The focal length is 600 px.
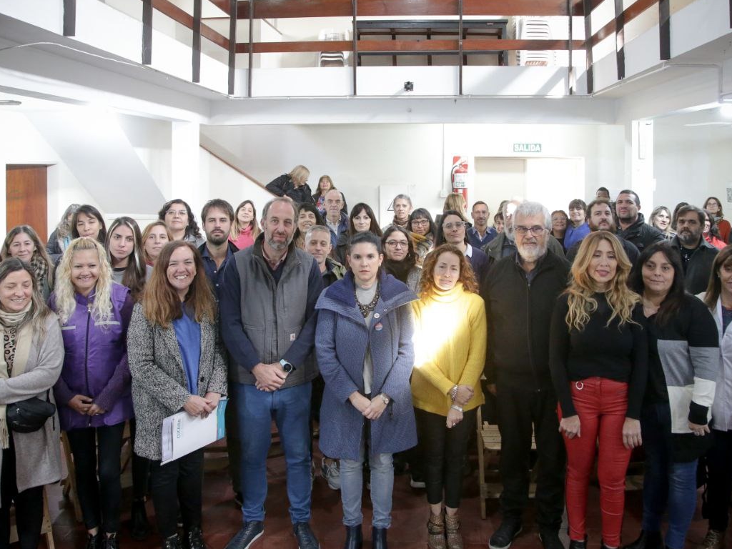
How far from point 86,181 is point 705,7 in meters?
7.69

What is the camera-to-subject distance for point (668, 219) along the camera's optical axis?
568cm

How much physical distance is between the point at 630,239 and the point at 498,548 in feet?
8.96

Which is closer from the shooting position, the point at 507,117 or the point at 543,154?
the point at 507,117

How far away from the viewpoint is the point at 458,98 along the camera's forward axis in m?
7.69

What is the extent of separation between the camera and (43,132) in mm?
7910

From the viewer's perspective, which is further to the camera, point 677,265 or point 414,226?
point 414,226

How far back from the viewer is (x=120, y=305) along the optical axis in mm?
2924

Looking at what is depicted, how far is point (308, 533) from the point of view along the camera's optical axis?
303 cm

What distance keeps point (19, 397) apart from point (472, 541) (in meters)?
2.30

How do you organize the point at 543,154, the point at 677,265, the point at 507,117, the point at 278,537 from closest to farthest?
the point at 677,265, the point at 278,537, the point at 507,117, the point at 543,154

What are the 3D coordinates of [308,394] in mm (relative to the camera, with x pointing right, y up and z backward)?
(-299, -626, -3116)

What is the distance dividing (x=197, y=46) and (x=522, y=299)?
17.5ft

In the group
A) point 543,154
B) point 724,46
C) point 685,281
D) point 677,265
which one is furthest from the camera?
point 543,154

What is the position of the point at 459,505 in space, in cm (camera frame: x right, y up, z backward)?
(51, -125, -324)

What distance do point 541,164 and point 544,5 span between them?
3.32m

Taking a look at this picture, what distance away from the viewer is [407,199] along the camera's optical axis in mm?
5515

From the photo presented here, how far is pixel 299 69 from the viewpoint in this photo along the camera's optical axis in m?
7.58

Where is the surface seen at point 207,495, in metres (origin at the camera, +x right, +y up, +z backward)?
(-0.98, -1.37, -3.71)

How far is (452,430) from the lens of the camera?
300 centimetres

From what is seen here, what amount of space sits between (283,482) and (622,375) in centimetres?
224

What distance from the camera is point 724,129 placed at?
9594mm

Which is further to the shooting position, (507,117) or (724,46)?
(507,117)
